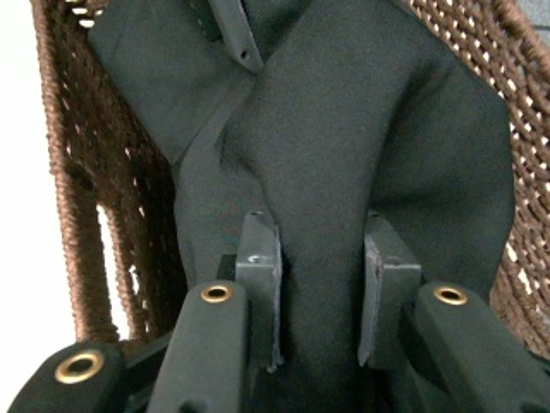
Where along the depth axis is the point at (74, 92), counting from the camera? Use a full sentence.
The camera sees the point at (74, 92) at a depth of 21.7 cm.
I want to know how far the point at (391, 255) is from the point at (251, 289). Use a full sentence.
The direct distance between the point at (391, 255) and the point at (251, 289) works out to 2.9 cm.
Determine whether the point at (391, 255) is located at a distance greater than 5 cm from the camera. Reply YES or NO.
YES
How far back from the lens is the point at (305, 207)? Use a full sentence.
From the viewpoint of this photo, the point at (305, 207) is 8.1 cm away.
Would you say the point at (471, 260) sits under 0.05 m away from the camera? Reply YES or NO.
NO
